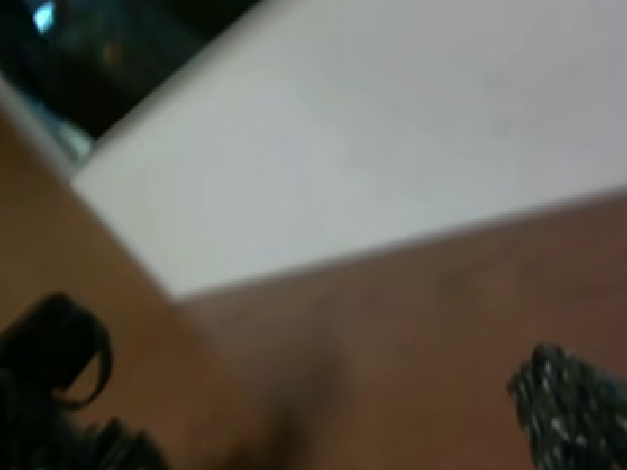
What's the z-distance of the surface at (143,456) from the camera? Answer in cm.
It's 40.4 centimeters away.
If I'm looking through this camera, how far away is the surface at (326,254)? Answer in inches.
Estimated at 32.6 inches.
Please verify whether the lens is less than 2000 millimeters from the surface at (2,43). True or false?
True.
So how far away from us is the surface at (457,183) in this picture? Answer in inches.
It's 25.9 inches away.
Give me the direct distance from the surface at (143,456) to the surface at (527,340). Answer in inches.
I'd say 13.3 inches.
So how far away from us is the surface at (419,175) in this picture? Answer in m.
Maybe 0.673 meters.
